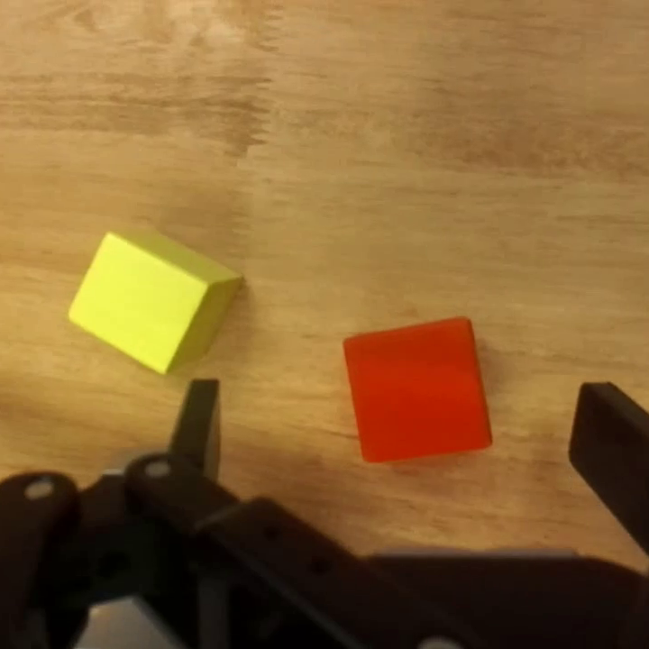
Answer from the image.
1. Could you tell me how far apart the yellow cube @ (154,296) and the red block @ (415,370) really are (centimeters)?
7.3 cm
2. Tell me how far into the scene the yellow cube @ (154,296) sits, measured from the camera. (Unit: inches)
7.1 in
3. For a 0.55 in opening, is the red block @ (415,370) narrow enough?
No
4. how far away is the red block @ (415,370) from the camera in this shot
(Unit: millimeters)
165 mm
